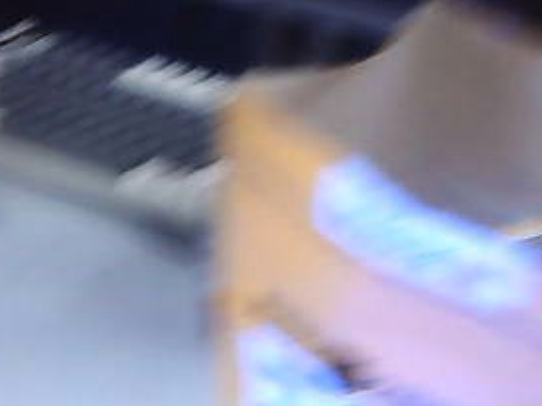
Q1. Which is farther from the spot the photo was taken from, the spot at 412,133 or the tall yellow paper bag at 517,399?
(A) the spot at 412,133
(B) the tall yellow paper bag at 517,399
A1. (A)

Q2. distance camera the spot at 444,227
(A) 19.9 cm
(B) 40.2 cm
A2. (A)

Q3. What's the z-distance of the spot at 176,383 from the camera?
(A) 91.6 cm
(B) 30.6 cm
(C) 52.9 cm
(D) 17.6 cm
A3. (C)

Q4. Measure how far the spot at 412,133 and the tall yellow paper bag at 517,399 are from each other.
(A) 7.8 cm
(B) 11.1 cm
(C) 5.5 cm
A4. (B)

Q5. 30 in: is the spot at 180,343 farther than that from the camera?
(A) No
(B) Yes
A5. (A)

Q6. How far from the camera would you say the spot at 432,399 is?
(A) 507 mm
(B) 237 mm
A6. (B)

